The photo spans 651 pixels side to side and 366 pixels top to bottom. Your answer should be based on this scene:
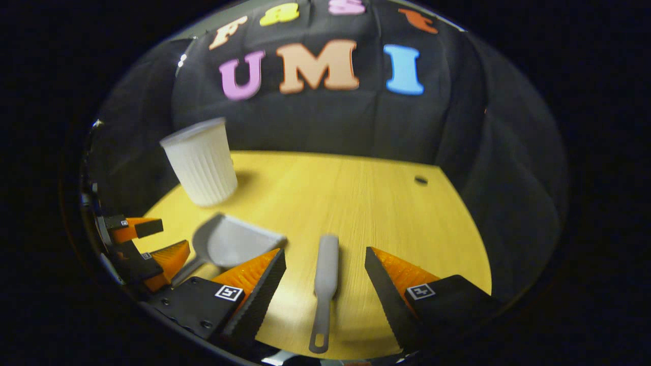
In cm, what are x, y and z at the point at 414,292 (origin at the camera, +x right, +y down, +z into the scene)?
(4.9, 5.6, 6.4)

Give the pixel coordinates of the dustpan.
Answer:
(228, 241)

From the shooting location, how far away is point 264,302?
8.3 cm

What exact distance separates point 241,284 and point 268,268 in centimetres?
2.6

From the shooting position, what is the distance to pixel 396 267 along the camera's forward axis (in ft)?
0.333

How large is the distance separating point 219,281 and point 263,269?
0.115 feet

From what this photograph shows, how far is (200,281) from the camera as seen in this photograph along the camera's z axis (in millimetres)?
67

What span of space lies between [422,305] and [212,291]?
0.107m

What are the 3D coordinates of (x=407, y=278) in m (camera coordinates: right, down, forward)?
(0.056, 0.058, 0.087)

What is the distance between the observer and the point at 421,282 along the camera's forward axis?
0.258 ft

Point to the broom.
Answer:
(325,284)

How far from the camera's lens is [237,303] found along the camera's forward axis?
0.060 meters

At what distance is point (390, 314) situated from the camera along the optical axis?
71 millimetres

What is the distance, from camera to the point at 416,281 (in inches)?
3.19

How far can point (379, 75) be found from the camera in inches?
14.33

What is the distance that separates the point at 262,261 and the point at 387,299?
97mm
